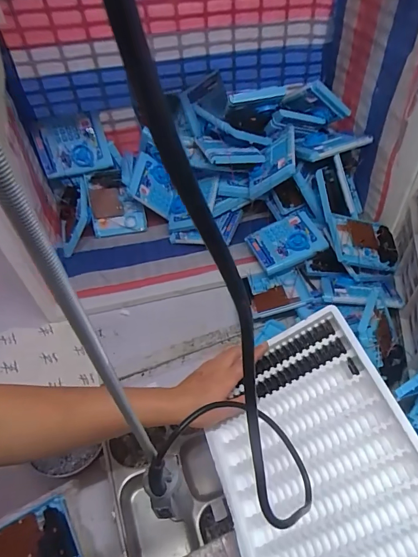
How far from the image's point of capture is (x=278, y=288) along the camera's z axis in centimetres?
84.8

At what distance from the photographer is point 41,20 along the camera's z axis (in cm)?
84.2

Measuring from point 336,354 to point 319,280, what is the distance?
0.41 meters

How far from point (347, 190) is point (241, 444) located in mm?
658

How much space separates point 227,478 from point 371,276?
572 millimetres

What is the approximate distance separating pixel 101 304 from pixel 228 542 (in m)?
0.56

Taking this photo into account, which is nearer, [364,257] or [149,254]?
[364,257]

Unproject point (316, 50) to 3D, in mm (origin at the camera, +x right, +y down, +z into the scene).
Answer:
(277, -571, 974)

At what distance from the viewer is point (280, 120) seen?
3.080ft

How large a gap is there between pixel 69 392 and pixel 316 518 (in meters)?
0.33

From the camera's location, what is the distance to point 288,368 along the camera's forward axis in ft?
1.71

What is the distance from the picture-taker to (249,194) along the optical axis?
3.092 feet

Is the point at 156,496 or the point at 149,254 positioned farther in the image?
the point at 149,254

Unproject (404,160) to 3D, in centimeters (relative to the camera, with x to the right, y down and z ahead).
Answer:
(42.2, -25.0, 78.8)

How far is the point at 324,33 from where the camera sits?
946 mm

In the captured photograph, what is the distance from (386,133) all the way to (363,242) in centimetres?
23.6

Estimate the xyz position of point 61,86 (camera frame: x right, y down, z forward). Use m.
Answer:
(-0.332, -0.437, 0.938)

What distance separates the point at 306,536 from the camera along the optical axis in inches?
16.29

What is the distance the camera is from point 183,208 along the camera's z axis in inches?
37.83

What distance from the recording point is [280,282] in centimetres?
88.0

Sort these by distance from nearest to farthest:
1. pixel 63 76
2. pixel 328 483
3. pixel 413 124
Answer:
pixel 328 483
pixel 413 124
pixel 63 76

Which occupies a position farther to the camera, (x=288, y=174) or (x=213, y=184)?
(x=213, y=184)

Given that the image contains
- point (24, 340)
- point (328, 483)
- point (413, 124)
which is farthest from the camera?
point (24, 340)
